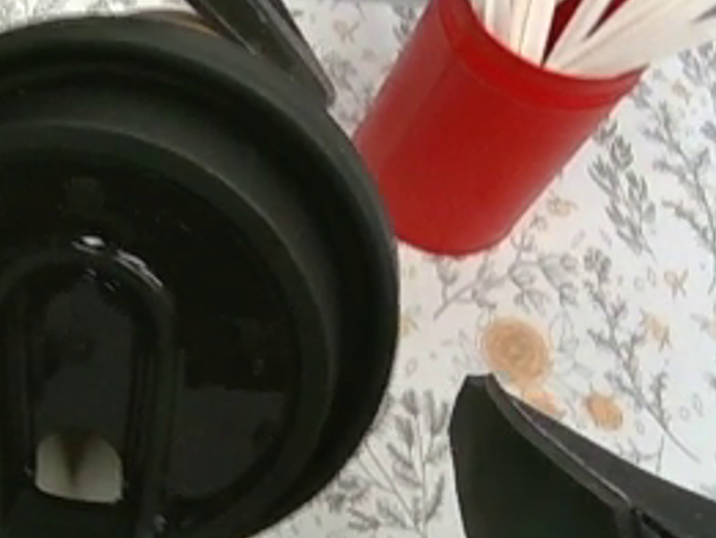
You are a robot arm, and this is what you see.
depth from camera for the spot at pixel 207,160
A. 136 millimeters
B. 206 millimeters
Answer: A.
Distance from the spot at pixel 64,371 to the spot at pixel 506,256?
A. 353 millimeters
B. 249 millimeters
C. 500 millimeters
Answer: C.
Okay, the spot at pixel 651,536 versus the spot at pixel 64,371: which one's closer to the camera?
A. the spot at pixel 64,371
B. the spot at pixel 651,536
Answer: B.
Which has more distance from the camera: the spot at pixel 506,256 or the spot at pixel 322,300?
A. the spot at pixel 506,256
B. the spot at pixel 322,300
Answer: A.
More than 100 millimeters between the camera and the spot at pixel 297,295?
A. No
B. Yes
Answer: B.
Distance of the spot at pixel 322,300 relative to the spot at pixel 418,399?
A. 128 millimeters
B. 70 millimeters
C. 235 millimeters
D. 429 millimeters
Answer: D.
What's the depth of the spot at pixel 418,399 in this frame?
A. 569 millimeters
B. 282 millimeters
Answer: A.
